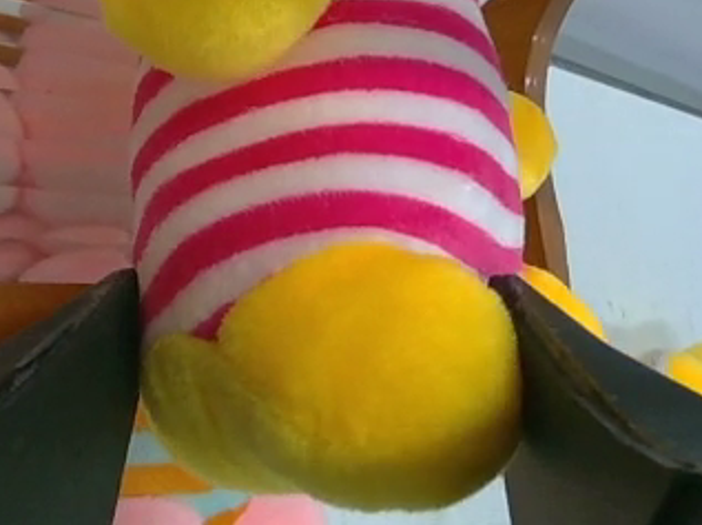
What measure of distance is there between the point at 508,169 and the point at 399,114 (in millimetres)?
24

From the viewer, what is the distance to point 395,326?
105 mm

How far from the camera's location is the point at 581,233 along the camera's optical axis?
583 mm

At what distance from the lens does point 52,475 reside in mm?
105

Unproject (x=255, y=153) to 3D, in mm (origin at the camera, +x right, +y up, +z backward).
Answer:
(-13, 15, -118)

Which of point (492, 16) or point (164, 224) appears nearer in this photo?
point (164, 224)

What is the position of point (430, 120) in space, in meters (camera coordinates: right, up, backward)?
(0.011, 0.020, -0.123)

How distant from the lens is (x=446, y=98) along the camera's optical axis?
125 mm

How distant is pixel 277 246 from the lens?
0.379 ft

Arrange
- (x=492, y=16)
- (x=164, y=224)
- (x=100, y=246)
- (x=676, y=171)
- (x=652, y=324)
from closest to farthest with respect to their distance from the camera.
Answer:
1. (x=164, y=224)
2. (x=100, y=246)
3. (x=492, y=16)
4. (x=652, y=324)
5. (x=676, y=171)

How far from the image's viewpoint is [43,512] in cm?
10.3

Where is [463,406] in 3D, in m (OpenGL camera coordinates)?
(0.013, -0.017, -0.105)

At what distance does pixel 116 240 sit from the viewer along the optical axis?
0.237 metres

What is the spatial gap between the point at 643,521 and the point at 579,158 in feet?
1.817

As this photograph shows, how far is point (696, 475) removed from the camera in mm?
65

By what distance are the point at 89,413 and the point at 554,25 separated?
183 mm

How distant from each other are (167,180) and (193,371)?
0.028m

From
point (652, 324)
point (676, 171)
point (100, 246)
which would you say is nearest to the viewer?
point (100, 246)

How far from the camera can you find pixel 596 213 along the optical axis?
0.602m

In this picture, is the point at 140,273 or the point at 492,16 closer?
the point at 140,273

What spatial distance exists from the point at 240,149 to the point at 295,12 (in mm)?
20

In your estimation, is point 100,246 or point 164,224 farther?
point 100,246
